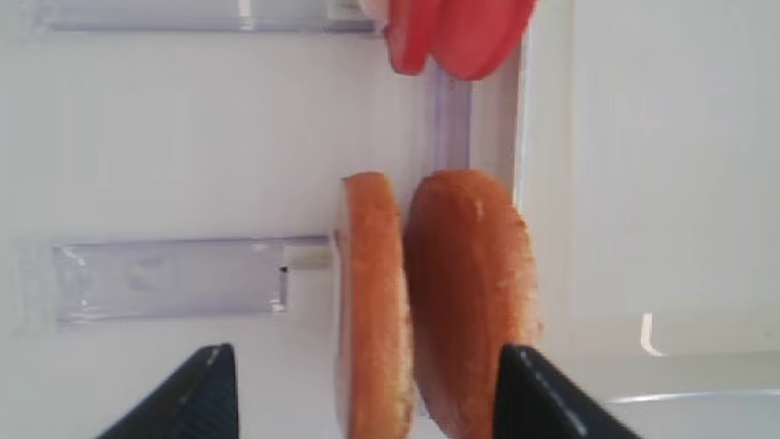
### Check whether the end effector's approach axis comes within 3 cm of the bun halves at (434,308). Return a boolean.
False

### Given the gripper's current pointing direction, how far ahead of the fingertips is the bun halves at (434,308), in cm? No need to be exact.
Something like 10 cm.

